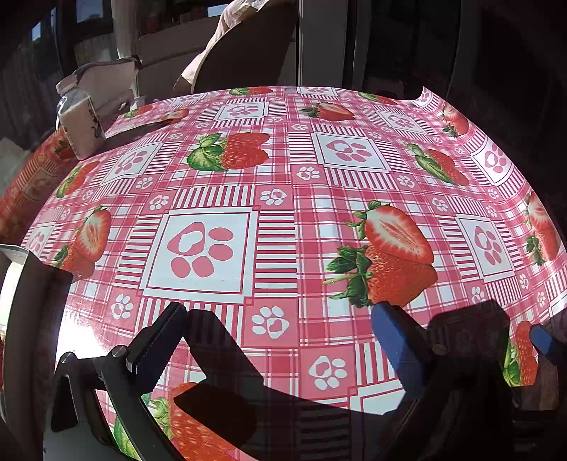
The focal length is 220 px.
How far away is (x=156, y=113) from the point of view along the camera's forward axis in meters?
0.342

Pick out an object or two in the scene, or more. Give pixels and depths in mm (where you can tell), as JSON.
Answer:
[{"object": "glossy pink-and-white checked tablecloth", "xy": [276, 220], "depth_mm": 164}, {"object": "small white carton", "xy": [83, 124]}]

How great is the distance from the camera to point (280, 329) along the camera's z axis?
0.117m

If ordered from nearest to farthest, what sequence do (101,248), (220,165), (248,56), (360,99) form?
(101,248), (220,165), (360,99), (248,56)

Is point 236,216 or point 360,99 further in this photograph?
point 360,99

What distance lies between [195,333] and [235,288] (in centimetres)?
3.8

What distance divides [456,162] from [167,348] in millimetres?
400

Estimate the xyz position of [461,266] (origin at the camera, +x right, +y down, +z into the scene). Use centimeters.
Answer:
(15.7, 2.2, 13.6)

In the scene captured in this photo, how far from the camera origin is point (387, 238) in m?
0.154

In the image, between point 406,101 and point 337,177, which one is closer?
point 337,177

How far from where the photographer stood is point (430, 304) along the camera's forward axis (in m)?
0.121

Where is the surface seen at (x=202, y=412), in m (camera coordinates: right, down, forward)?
(-0.041, 0.094, 0.087)

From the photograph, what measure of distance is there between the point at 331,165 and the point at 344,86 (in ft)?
4.940

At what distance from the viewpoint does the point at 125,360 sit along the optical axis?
0.187 ft

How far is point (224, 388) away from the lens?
0.097 m

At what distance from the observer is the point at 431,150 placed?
248 mm

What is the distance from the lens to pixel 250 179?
19.3 cm

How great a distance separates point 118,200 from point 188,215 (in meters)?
0.096
